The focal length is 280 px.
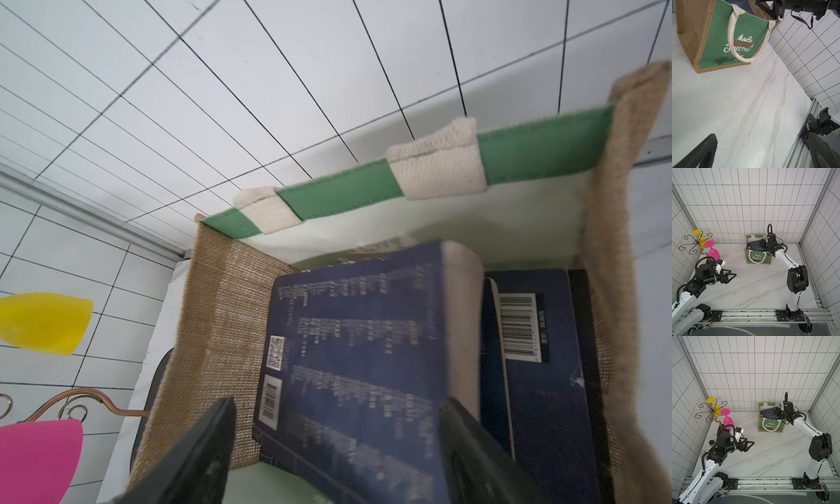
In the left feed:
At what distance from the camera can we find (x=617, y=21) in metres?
0.213

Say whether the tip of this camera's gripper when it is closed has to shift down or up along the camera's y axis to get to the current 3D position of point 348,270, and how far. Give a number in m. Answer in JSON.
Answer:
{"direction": "up", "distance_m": 0.038}

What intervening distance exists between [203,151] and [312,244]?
282mm

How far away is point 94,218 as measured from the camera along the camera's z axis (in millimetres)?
621

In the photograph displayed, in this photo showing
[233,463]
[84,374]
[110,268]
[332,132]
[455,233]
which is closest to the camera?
[455,233]

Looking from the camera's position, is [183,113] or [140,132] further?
[140,132]

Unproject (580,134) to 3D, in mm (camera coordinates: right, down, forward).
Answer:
(85, -38, 99)

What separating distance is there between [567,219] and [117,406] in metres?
0.843

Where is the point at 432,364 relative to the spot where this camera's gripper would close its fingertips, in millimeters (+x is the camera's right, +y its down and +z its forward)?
(49, 3, 48)

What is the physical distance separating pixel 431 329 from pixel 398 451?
6.1 centimetres

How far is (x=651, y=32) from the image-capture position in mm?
217

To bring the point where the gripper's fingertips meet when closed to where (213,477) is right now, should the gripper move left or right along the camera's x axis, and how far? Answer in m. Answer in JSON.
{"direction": "left", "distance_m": 0.034}

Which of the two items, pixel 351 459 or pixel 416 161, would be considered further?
pixel 351 459

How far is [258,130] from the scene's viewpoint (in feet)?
1.178

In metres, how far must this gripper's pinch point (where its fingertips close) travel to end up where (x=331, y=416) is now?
0.100

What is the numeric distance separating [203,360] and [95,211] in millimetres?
619

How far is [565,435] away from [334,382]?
0.419 feet

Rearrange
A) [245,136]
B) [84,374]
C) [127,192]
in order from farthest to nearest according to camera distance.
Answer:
[84,374] → [127,192] → [245,136]

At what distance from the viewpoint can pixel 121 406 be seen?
0.631 meters

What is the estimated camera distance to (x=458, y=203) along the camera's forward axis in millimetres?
149

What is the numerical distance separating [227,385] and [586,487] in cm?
22.3

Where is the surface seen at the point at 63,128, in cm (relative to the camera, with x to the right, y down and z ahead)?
(-39.2, -16.6, 40.5)

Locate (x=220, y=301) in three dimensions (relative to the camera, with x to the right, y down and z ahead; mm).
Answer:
(-91, 37, 224)

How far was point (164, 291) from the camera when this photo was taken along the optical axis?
74.3cm

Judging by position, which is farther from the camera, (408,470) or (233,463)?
(233,463)

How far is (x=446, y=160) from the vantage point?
0.407ft

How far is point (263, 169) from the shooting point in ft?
1.395
